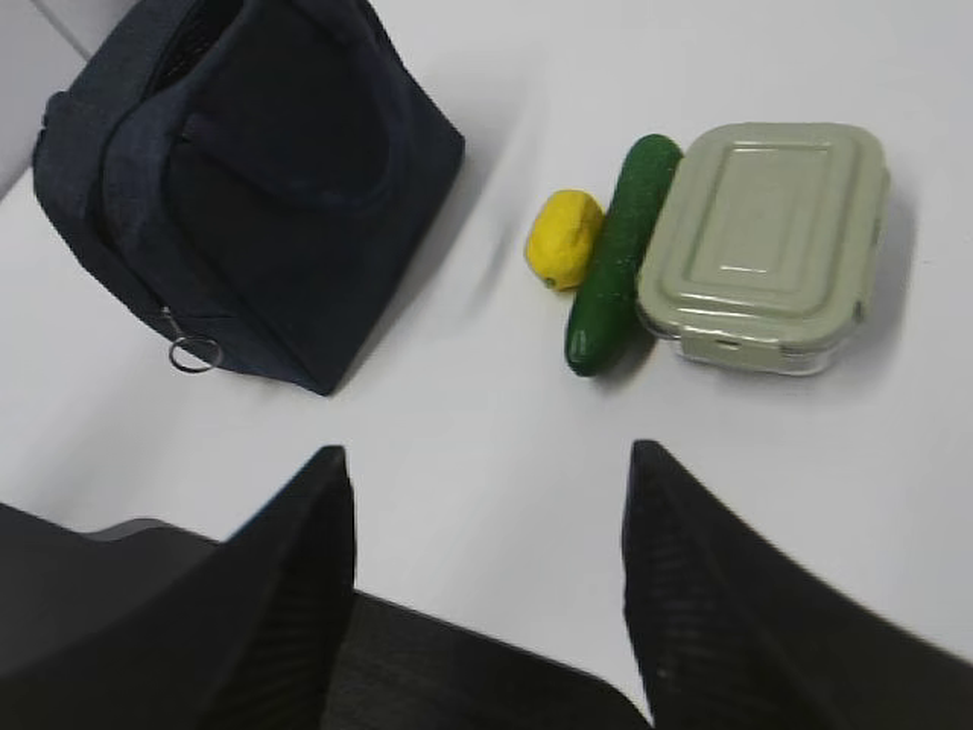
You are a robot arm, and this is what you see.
Which item is closer to the fingertips of the robot's gripper, the cucumber or the lemon?
a. the lemon b. the cucumber
b. the cucumber
Should the robot move its gripper left or right to line up with the bag at pixel (245,163)?
a. right b. left
b. left
If the robot picked up the bag at pixel (245,163), which way would it have to carry it in the image to reach the cucumber, down or up?
a. up b. down
b. down
With a forward move of 170 mm, do the fingertips end up beyond where they'd be level with the bag at pixel (245,163)?
a. No b. Yes
a. No
